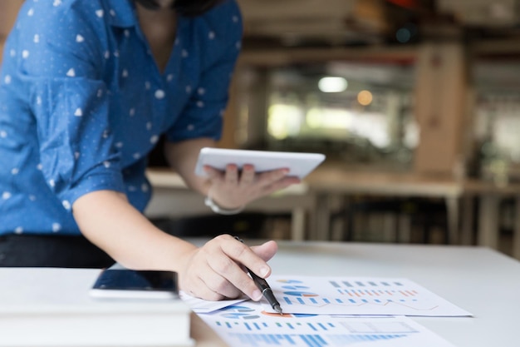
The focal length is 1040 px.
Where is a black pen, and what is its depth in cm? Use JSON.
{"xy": [264, 288], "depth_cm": 132.2}
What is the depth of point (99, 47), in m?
1.602
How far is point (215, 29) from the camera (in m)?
1.922
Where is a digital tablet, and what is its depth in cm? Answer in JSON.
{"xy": [258, 161], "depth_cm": 171.7}
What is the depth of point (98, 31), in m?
1.602
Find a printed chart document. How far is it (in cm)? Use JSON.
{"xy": [359, 297], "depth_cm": 140.3}
